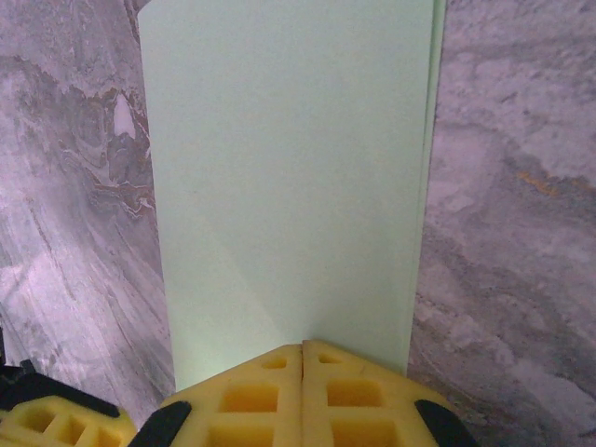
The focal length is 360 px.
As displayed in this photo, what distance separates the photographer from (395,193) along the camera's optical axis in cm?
7.1

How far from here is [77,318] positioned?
0.846 feet

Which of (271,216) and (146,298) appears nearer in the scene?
(271,216)

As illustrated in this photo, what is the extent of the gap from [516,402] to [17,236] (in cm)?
46.2

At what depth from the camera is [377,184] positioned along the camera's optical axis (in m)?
0.073

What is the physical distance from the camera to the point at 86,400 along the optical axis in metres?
0.142

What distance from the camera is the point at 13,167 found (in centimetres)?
33.2

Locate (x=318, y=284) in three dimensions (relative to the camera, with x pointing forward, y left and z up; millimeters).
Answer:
(89, -5, -15)

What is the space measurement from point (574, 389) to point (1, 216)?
0.553 m

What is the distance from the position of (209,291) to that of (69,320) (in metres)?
0.217

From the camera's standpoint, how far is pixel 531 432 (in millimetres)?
61

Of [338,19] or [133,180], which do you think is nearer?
[338,19]

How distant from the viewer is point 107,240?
0.188 meters

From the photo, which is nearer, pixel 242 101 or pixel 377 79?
pixel 377 79

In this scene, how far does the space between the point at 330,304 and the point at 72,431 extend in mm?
117

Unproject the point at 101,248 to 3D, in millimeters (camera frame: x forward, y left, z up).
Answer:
(197, 108, -13)

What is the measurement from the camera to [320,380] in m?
0.071
